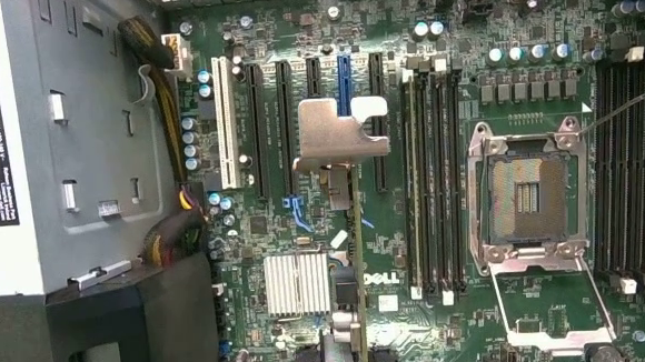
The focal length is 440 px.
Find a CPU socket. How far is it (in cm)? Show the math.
Pixel: (528, 198)
Opposite edges: (519, 134), (551, 352)
Span in the image = √((551 - 519)² + (352 - 134)²) = 220 px
Physical span ≈ 13.6 cm
Distance = focal length × physical span / span in the image = 440 × 13.6 / 220 = 27.2 cm
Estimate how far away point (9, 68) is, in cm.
16.3
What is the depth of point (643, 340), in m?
0.29
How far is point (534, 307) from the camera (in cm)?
29.9
